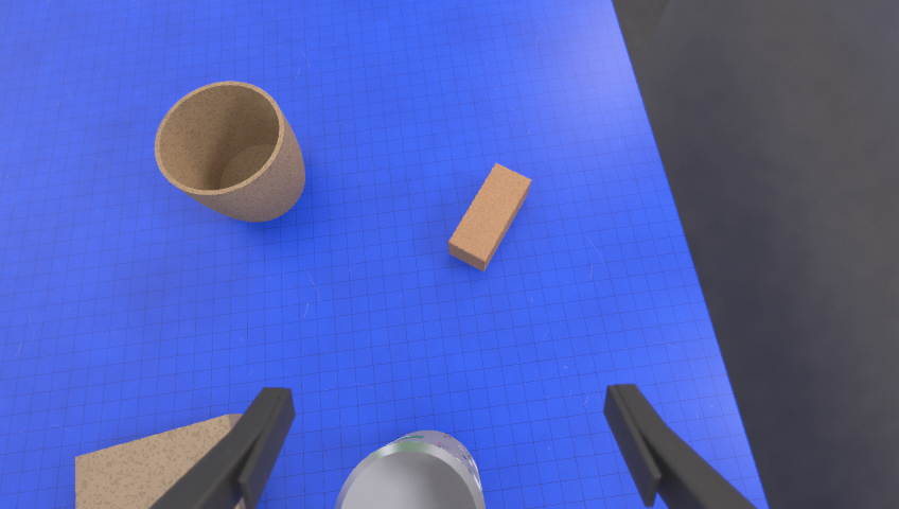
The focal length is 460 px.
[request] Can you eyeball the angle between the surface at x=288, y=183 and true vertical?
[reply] 6 deg
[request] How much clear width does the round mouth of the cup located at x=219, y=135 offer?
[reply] 8.6 cm
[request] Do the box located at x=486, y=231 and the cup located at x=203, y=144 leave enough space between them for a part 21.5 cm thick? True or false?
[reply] false
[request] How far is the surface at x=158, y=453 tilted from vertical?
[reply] 90 deg
